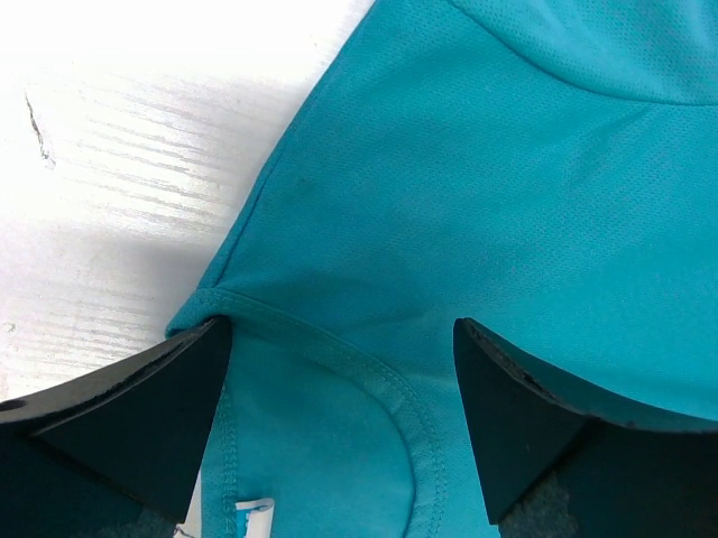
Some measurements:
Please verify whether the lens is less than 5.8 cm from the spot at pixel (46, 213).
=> no
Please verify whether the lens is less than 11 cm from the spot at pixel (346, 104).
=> no
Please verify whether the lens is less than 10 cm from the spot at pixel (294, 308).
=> no
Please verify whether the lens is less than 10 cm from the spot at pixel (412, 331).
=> no
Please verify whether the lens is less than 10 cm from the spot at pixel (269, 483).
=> no
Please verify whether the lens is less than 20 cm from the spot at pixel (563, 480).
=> yes
